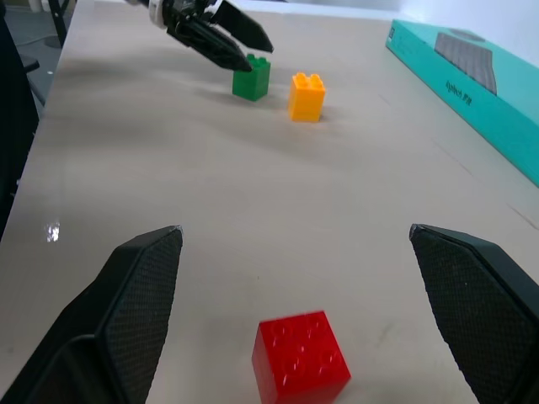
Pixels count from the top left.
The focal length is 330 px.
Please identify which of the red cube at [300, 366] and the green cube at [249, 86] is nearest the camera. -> red cube
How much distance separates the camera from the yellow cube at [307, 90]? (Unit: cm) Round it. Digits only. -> 32
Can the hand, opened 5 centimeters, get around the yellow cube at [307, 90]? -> yep
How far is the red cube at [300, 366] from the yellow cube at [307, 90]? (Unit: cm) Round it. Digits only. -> 26
